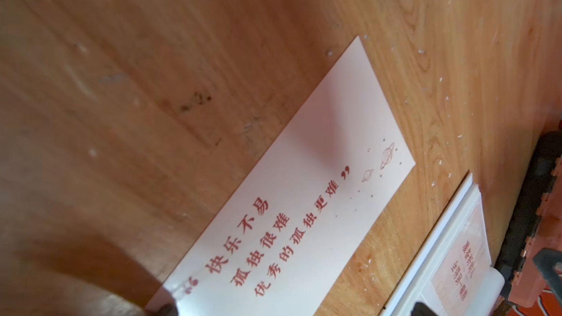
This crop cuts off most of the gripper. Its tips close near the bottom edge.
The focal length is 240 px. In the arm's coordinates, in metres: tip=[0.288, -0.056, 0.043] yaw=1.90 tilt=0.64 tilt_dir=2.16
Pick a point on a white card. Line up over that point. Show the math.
White card: pixel (338, 157)
Spot straight below the gripper: (261, 278)
Gap right in the image: about 0.048 m
Gap up in the image: about 0.050 m
Image right, in the arm's axes = (cos(yaw), sin(yaw)) = (cos(1.90), sin(1.90)) = (-0.323, 0.946)
Image up, in the arm's axes = (-sin(yaw), cos(yaw)) = (-0.946, -0.323)
Move = gap right * image right + gap up * image up = 0.048 * (-0.323, 0.946) + 0.050 * (-0.946, -0.323) = (-0.063, 0.029) m
Target = tip + move = (0.288, -0.056) + (-0.063, 0.029) = (0.225, -0.027) m
Length of the move = sqrt((-0.063)^2 + 0.029^2) = 0.069 m
Lined up to begin with (within 0.02 m)? 0.069 >= 0.02, so no
